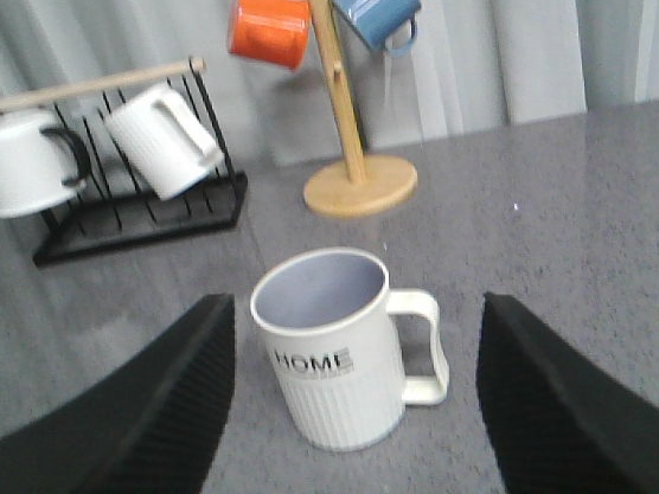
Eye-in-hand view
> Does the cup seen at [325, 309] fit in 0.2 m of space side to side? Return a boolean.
true
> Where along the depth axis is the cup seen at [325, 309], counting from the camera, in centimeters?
About 39.4 cm.
